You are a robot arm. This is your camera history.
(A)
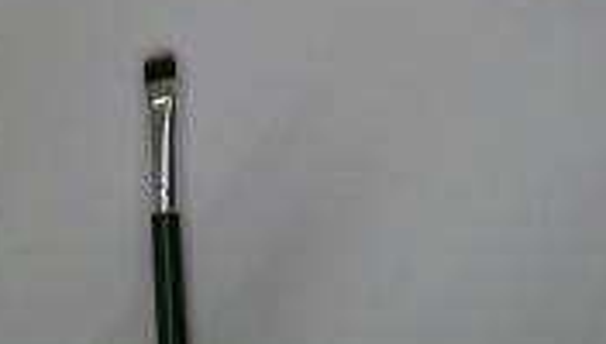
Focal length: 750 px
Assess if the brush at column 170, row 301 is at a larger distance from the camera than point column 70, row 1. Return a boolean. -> False
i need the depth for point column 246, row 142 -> Maybe 8.1 in.
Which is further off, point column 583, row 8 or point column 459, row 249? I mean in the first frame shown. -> My answer is point column 583, row 8.
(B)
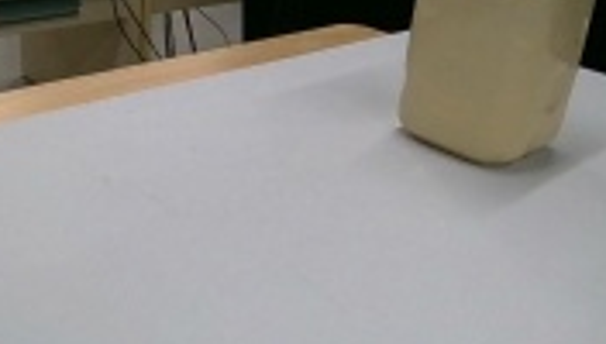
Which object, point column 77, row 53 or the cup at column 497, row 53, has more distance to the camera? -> Point column 77, row 53, it's more distant.
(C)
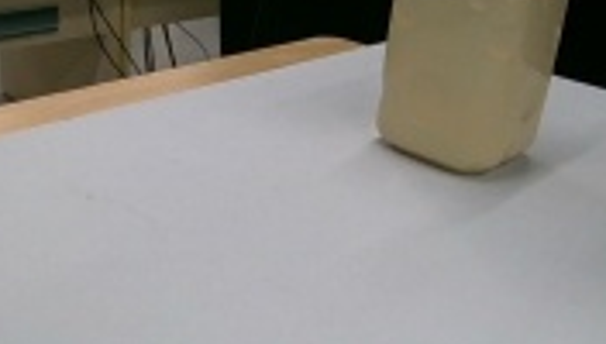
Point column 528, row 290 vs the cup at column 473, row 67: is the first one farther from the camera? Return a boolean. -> False
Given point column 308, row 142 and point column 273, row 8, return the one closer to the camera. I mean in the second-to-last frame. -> Closer: point column 308, row 142
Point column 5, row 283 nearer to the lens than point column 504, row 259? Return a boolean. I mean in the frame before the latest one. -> True
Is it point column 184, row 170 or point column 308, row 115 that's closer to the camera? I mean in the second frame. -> Point column 184, row 170 is in front.
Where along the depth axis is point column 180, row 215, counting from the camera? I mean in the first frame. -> I'd estimate 7.7 in.
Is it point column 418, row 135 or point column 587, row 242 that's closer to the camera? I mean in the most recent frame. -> Going with point column 587, row 242.
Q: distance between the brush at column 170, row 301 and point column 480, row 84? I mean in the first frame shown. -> They're about 4.2 in apart.
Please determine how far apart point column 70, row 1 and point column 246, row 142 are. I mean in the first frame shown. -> That's roughly 2.9 in.
